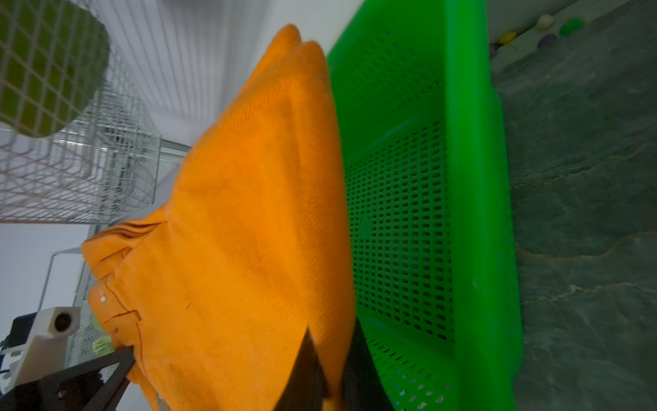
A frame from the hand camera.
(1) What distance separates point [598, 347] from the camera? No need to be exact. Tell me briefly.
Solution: Estimated at 0.11 metres.
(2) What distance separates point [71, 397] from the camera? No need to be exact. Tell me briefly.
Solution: Estimated at 0.22 metres.
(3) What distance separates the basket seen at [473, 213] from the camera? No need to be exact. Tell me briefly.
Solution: Estimated at 0.08 metres.
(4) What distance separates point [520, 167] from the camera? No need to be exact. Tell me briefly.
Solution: Estimated at 0.15 metres.
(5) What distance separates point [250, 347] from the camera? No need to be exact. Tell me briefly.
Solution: Estimated at 0.12 metres.
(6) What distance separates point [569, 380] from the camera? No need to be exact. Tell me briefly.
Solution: Estimated at 0.12 metres.
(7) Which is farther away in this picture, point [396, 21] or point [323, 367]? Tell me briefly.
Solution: Farther: point [396, 21]
